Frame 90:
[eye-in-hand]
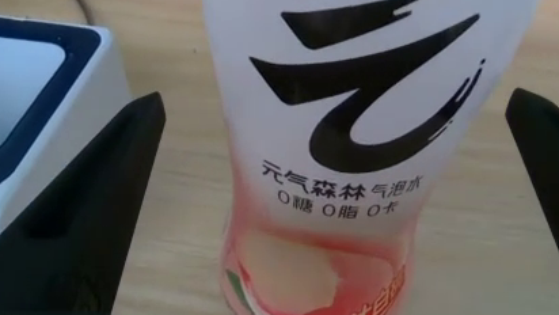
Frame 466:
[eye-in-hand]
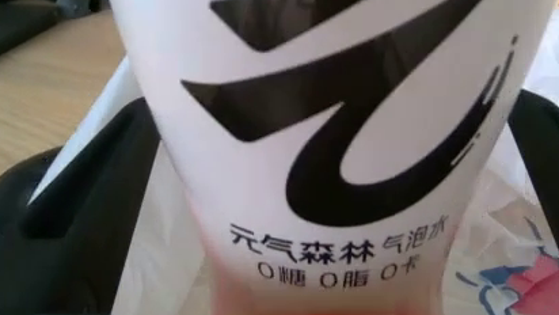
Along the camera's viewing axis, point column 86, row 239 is 7.9 cm out.
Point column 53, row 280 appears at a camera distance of 7.1 cm.
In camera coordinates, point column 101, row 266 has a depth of 8.5 cm.
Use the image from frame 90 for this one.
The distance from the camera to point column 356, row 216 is 9.7 cm.
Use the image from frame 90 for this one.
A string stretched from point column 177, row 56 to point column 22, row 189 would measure 18.4 cm.
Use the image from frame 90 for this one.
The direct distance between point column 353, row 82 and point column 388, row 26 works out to 1.1 cm.
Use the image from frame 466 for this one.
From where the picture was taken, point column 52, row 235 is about 8.0 cm away.
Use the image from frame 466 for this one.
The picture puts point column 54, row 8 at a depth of 43.9 cm.
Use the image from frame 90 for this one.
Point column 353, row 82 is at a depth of 6.9 cm.
